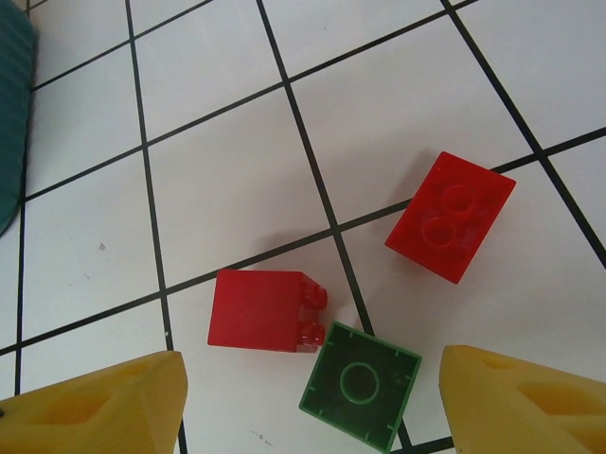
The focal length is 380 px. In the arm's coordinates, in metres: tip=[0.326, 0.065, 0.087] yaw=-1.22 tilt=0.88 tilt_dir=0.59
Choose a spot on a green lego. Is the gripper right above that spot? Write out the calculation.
Green lego: at (362, 383)
Spot straight below the gripper: (341, 371)
Gap right in the picture ≈ 0.006 m
Gap up in the picture ≈ -0.003 m
Picture right, in the arm's axes = (cos(yaw), sin(yaw)) = (cos(-1.22), sin(-1.22)) = (0.344, -0.939)
Picture up, in the arm's axes = (-sin(yaw), cos(yaw)) = (0.939, 0.344)
Move = gap right × picture right + gap up × picture up = 0.006 × (0.344, -0.939) + (-0.003) × (0.939, 0.344) = (-0.001, -0.007) m
Goal = tip + move = (0.326, 0.065) + (-0.001, -0.007) = (0.325, 0.058) m
Distance to move = √((-0.001)² + (-0.007)²) = 0.007 m
Lined up (within 0.02 m)? 0.007 < 0.02, so yes
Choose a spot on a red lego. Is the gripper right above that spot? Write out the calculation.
Red lego: at (265, 310)
Spot straight below the gripper: (341, 371)
Gap right in the picture ≈ -0.032 m
Gap up in the picture ≈ 0.024 m
Picture right, in the arm's axes = (cos(yaw), sin(yaw)) = (cos(-1.22), sin(-1.22)) = (0.344, -0.939)
Picture up, in the arm's axes = (-sin(yaw), cos(yaw)) = (0.939, 0.344)
Move = gap right × picture right + gap up × picture up = -0.032 × (0.344, -0.939) + 0.024 × (0.939, 0.344) = (0.012, 0.038) m
Goal = tip + move = (0.326, 0.065) + (0.012, 0.038) = (0.338, 0.103) m
Distance to move = √(0.012² + 0.038²) = 0.040 m
Lined up (within 0.02 m)? 0.040 ≥ 0.02, so no
